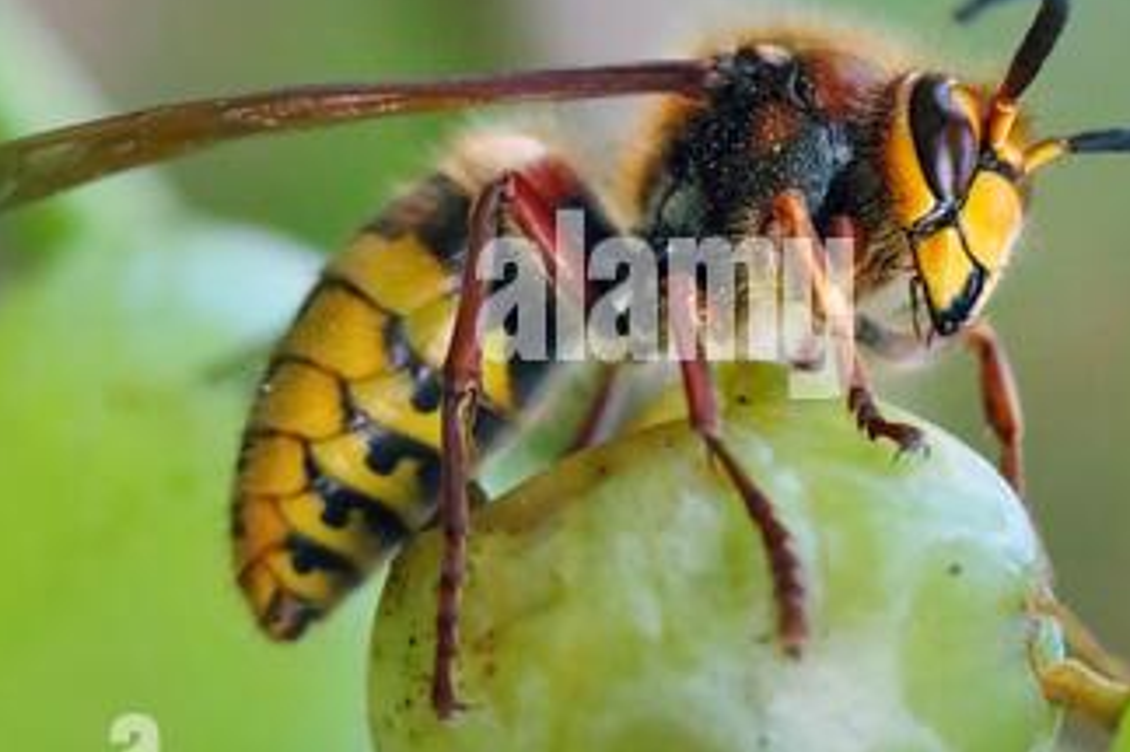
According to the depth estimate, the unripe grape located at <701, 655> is 12.4 cm from the camera.
